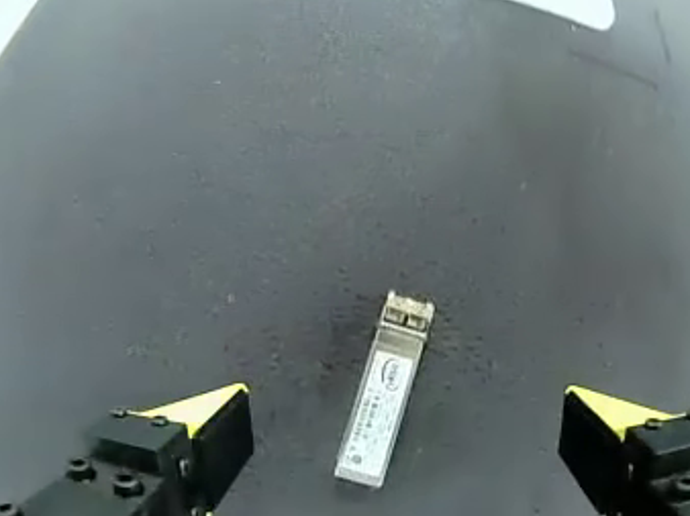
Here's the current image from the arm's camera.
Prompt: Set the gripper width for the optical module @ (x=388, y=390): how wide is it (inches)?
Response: 0.6

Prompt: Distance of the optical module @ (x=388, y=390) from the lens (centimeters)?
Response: 11.5

